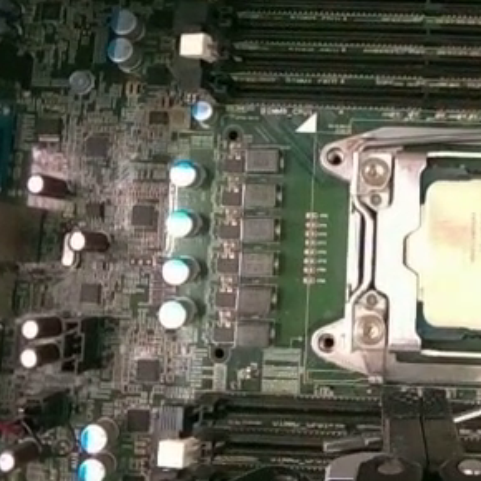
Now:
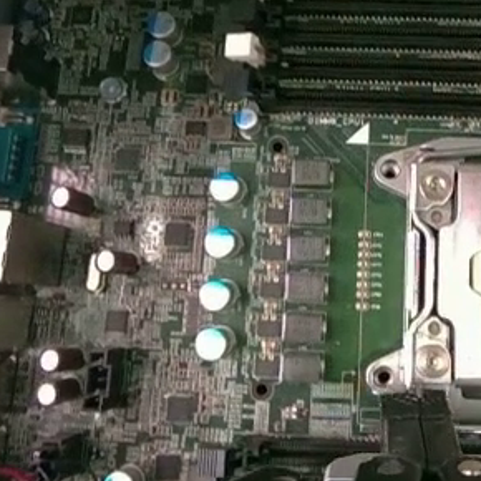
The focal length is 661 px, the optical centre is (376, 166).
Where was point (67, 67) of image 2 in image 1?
[39, 60]
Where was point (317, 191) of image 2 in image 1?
[268, 176]
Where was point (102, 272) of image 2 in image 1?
[74, 251]
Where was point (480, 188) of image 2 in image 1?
[414, 174]
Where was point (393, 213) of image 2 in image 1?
[338, 196]
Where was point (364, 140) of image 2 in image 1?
[311, 129]
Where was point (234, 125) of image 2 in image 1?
[192, 116]
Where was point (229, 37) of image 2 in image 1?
[184, 37]
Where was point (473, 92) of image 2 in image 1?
[412, 84]
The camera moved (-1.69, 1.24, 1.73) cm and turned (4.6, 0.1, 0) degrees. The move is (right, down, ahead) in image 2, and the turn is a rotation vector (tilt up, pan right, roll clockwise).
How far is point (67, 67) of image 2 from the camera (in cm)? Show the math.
Match in image 1: (39, 60)
Lens distortion: small
With the camera's turn undone = (39, 60) rotated by (-4.6, -0.1, 0) degrees = (41, 114)
Shift in y = 114 - 67 = 47 px
Pixels from centre = 114 - 166 = -52 px
Depth = (focal length · move down - pixels from centre · move ahead) / shift = (661 · 1.24 - (-52) · 1.73) / 47 = (819.64 - (-89.96)) / 47 = 909.6 / 47 = 19.4 cm
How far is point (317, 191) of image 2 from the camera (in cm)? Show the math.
Match in image 1: (268, 176)
Lens distortion: small
With the camera's turn undone = (268, 176) rotated by (-4.6, -0.1, 0) degrees = (266, 229)
Shift in x = 266 - 317 = -51 px
Pixels from centre = 266 - 376 = -110 px
Depth = (focal length · move right - pixels from centre · move ahead) / shift = (661 · (-1.69) - (-110) · 1.73) / (-51) = (-1117.09 - (-190.3)) / (-51) = -926.79 / (-51) = 18.2 cm
